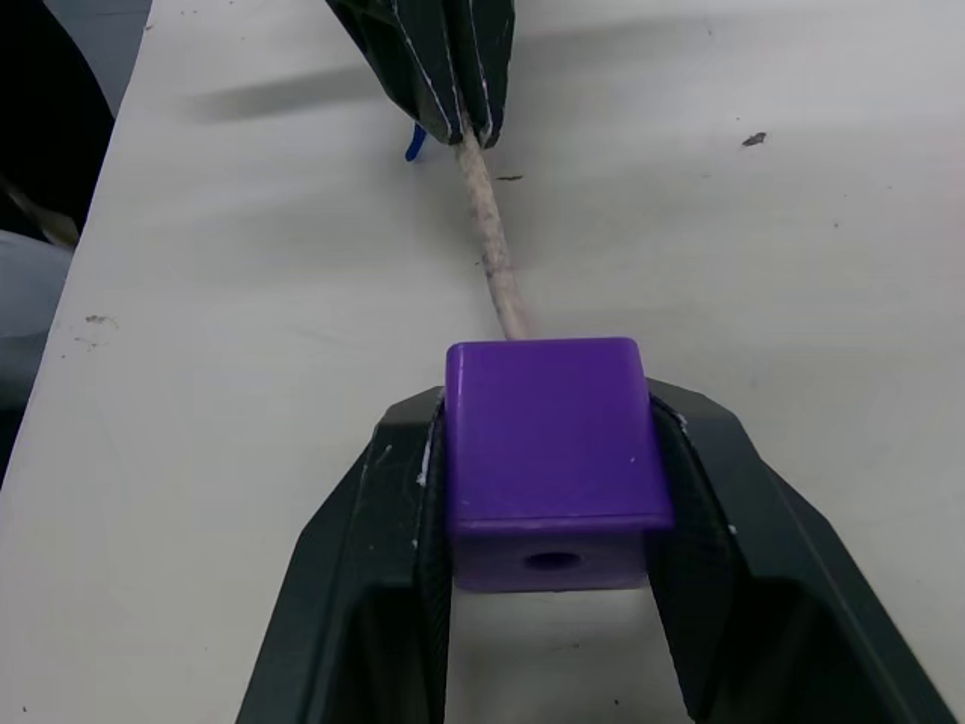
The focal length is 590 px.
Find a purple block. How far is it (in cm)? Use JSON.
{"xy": [557, 454], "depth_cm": 7.5}
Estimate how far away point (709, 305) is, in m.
0.12
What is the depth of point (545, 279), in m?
0.12
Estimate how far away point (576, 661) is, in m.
0.09
